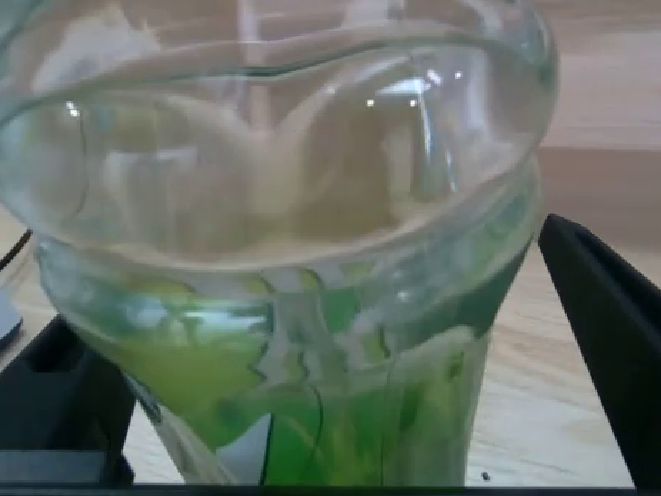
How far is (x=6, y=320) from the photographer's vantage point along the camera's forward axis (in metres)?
0.260

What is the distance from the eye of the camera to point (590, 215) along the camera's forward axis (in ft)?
0.923

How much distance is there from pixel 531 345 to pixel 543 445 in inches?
1.91

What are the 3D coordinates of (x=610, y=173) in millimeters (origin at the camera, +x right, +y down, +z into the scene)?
(189, -50, 312)

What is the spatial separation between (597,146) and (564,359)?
217 mm

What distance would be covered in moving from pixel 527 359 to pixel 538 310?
32 mm

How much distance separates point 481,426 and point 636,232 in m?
0.160

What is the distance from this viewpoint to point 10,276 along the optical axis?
12.12 inches

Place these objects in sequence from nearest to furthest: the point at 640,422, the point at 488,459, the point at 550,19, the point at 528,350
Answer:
the point at 640,422
the point at 488,459
the point at 528,350
the point at 550,19

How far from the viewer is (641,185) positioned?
29.7cm

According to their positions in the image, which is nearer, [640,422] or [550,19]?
[640,422]

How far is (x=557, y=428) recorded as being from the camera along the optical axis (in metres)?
0.179

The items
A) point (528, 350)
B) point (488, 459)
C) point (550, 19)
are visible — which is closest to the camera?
point (488, 459)

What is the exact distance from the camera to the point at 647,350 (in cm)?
8.0

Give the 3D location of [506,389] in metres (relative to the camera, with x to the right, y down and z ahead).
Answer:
(0.074, 0.059, 0.194)

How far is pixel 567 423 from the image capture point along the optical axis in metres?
0.179

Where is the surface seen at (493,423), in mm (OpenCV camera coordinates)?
(65, 70, 183)

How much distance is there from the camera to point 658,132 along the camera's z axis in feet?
1.147

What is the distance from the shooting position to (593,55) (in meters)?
0.348

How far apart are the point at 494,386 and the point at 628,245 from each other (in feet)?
0.418

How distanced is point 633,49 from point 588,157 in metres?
0.088

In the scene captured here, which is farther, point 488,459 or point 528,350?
point 528,350
